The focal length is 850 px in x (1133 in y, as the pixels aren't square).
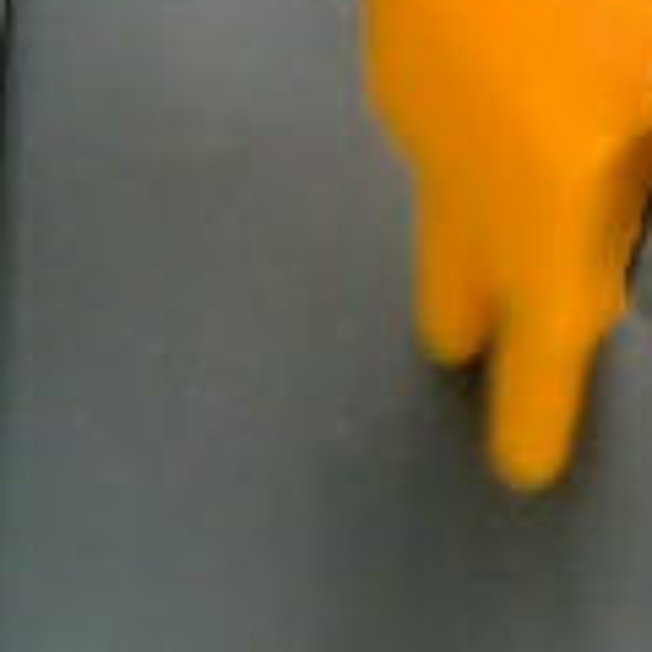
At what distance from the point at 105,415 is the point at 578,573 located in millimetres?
119

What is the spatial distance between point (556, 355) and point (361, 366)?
2.96 inches

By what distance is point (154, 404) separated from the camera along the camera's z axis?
222mm

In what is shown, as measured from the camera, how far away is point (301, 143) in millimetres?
255

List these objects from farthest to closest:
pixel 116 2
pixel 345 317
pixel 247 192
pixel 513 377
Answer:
pixel 116 2, pixel 247 192, pixel 345 317, pixel 513 377

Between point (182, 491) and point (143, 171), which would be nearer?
point (182, 491)

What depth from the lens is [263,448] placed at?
214 millimetres

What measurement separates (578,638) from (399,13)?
0.110 m

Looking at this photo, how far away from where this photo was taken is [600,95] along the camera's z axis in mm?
118

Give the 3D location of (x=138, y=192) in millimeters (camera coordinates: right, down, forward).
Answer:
(-54, -29, 252)

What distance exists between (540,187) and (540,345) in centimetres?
3.2

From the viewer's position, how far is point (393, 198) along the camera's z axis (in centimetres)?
24.3

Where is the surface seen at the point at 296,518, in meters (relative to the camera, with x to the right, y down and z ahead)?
(-0.007, 0.034, 0.205)

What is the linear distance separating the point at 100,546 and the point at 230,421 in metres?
0.037

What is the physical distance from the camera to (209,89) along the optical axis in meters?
0.267

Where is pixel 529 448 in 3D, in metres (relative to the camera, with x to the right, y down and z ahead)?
(0.045, 0.020, 0.187)

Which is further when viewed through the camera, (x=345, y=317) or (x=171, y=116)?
(x=171, y=116)

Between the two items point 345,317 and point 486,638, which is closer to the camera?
point 486,638

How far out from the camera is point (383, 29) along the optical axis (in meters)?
0.156

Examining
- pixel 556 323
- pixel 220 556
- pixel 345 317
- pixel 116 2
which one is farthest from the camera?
pixel 116 2

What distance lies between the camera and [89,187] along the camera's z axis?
0.254 m

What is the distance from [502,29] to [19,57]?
201mm

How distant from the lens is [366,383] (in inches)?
8.61
